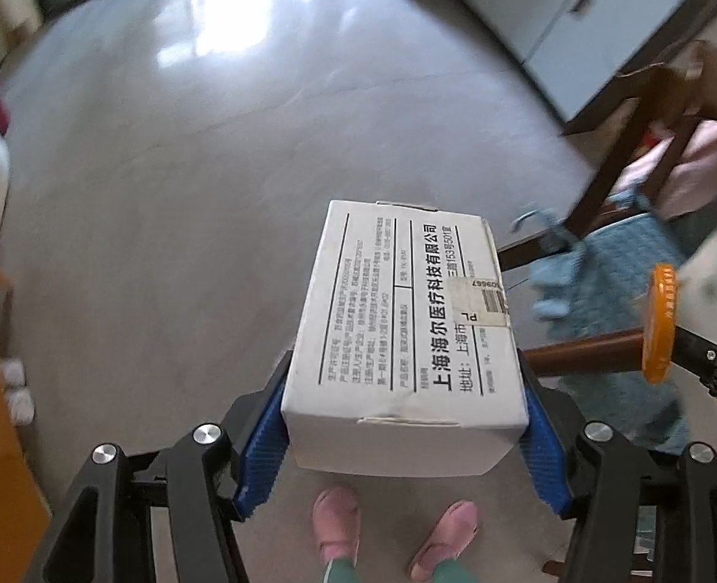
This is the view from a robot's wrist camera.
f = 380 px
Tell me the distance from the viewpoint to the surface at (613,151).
approximately 40.6 cm

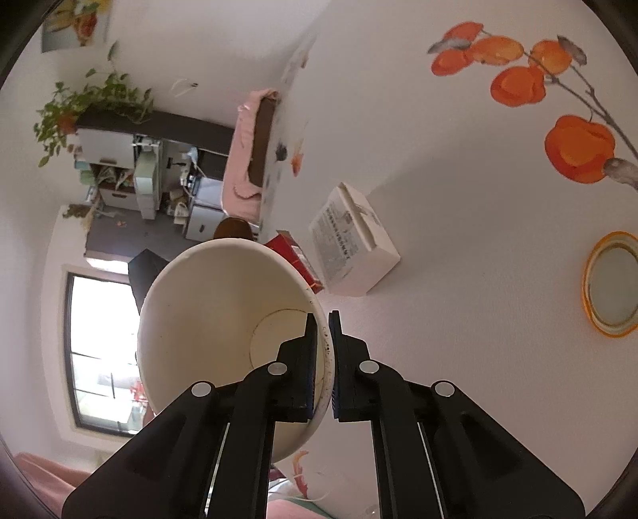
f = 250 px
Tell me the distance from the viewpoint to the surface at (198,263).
approximately 11.2 cm

